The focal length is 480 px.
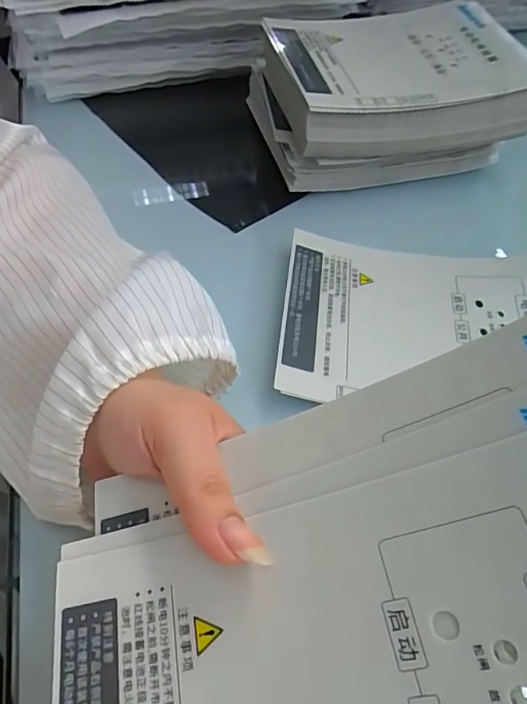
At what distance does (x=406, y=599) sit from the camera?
143mm

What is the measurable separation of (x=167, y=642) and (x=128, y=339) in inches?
4.42

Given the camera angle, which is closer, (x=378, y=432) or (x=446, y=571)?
(x=446, y=571)

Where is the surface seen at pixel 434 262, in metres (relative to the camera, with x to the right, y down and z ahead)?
(0.120, -0.063, 0.337)

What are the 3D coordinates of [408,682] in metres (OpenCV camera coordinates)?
(0.040, 0.091, 0.136)

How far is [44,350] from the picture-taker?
22.8 cm

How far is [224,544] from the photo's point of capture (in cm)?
15.4

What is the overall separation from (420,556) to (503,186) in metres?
0.372

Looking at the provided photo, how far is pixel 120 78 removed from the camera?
0.433 meters

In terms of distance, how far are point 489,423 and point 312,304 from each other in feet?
0.568

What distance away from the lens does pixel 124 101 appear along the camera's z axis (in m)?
0.449

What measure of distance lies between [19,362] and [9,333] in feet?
0.048

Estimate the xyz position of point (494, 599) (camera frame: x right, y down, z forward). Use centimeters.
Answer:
(6.2, 6.7, 13.3)

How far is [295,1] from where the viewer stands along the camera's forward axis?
0.407 metres

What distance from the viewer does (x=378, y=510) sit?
0.154m

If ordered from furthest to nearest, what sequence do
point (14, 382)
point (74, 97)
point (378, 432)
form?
point (74, 97) > point (14, 382) > point (378, 432)

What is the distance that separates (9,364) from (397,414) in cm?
18.4

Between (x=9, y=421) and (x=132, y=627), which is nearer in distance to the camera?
(x=132, y=627)

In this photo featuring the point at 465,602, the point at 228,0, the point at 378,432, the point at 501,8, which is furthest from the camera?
the point at 501,8

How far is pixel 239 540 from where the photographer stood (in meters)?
0.153

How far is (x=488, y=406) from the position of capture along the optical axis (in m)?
0.148

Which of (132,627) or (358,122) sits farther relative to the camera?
(358,122)

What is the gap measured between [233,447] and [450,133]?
0.293 meters
